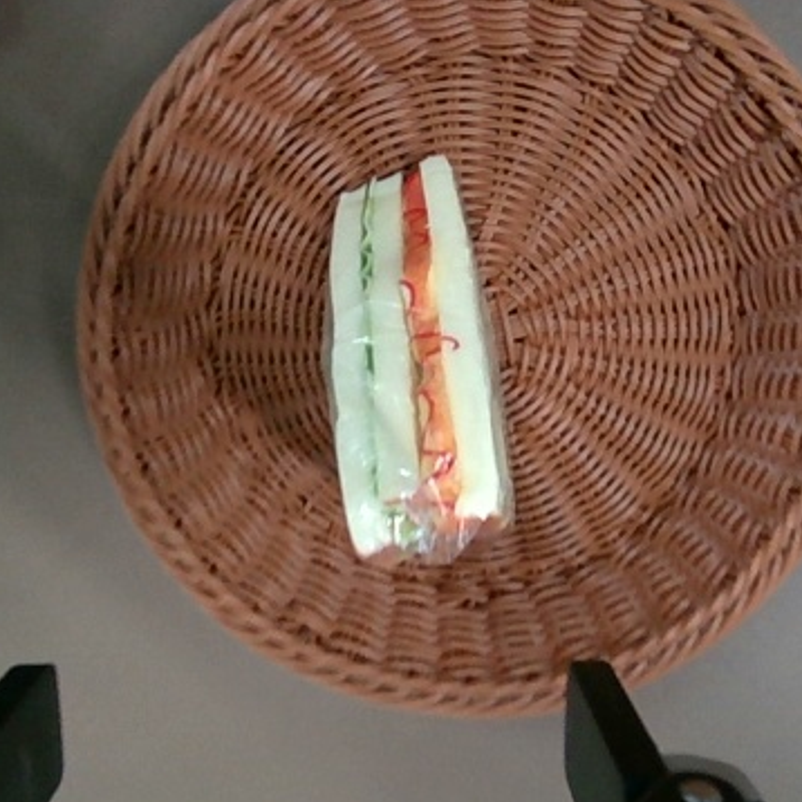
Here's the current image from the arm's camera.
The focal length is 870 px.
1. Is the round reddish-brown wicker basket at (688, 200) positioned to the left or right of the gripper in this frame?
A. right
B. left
A
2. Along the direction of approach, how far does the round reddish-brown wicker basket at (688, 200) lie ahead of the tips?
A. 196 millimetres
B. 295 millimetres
A
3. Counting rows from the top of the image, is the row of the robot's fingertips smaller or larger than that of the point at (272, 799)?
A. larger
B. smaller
B
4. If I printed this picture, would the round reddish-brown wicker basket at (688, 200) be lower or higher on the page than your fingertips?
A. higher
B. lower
A
